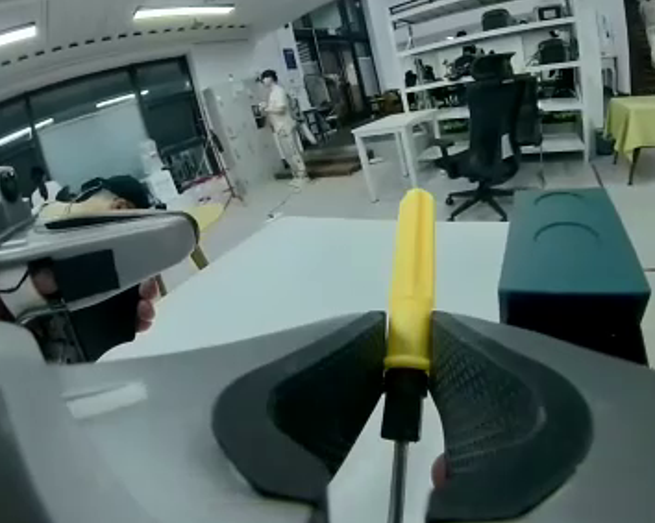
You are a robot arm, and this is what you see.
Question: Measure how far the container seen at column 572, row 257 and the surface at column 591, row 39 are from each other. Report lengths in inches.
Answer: 125 in

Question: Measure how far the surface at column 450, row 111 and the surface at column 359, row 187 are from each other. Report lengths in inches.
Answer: 57 in

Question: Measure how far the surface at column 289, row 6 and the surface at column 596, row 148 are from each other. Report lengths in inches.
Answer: 195 in

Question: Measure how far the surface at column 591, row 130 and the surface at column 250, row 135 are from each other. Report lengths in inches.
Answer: 194 in

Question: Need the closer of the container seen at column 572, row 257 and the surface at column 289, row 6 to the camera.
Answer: The container seen at column 572, row 257

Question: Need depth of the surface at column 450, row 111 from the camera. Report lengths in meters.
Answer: 2.68 m

